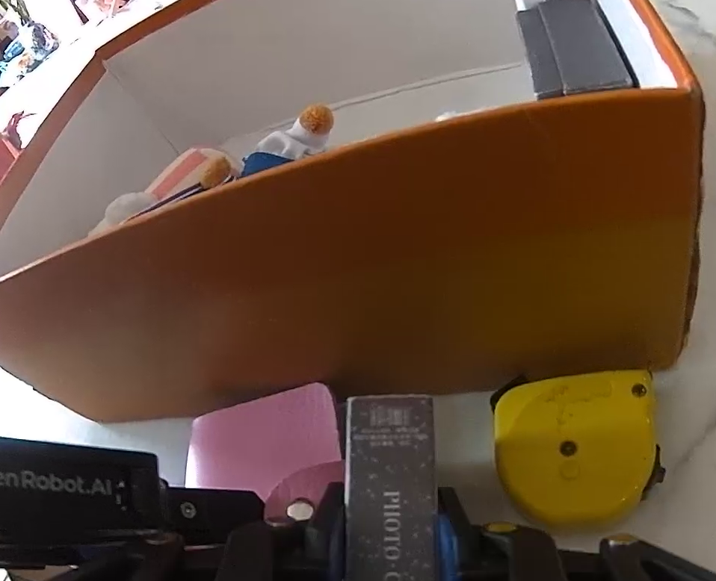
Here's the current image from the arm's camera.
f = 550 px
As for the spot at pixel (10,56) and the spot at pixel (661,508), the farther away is the spot at pixel (10,56).
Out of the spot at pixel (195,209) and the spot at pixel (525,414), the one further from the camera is the spot at pixel (525,414).
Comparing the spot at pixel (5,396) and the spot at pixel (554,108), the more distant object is the spot at pixel (5,396).
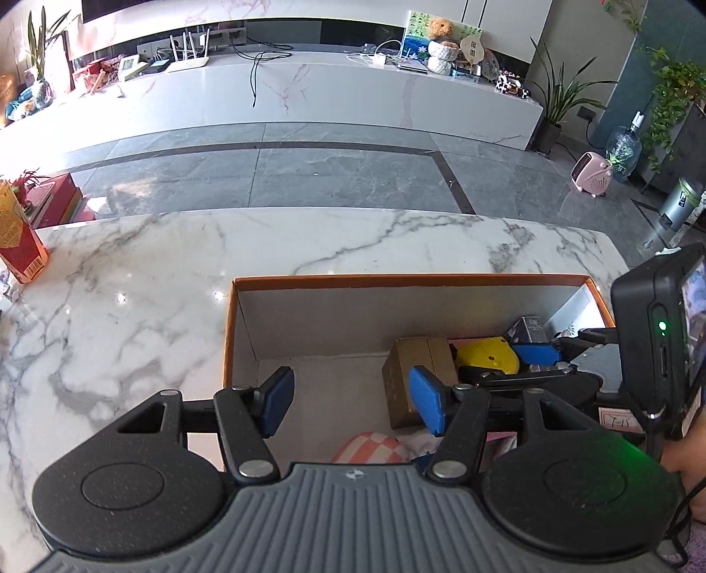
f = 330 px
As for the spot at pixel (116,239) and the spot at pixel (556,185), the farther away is the spot at pixel (556,185).
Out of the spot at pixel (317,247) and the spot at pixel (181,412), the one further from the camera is the spot at pixel (317,247).
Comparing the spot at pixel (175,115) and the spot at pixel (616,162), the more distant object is the spot at pixel (616,162).
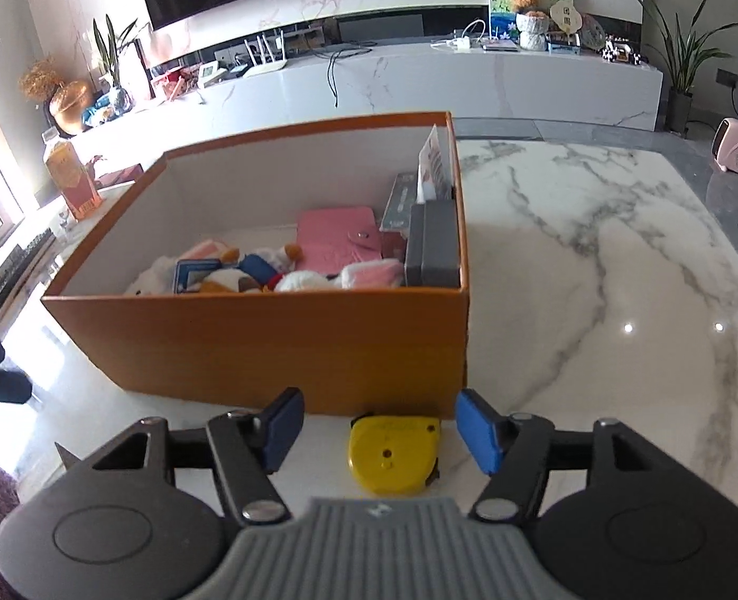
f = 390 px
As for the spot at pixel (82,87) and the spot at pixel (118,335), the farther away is the spot at pixel (82,87).
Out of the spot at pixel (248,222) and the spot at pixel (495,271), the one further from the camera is the spot at pixel (248,222).
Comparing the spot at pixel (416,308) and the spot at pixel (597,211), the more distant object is the spot at pixel (597,211).
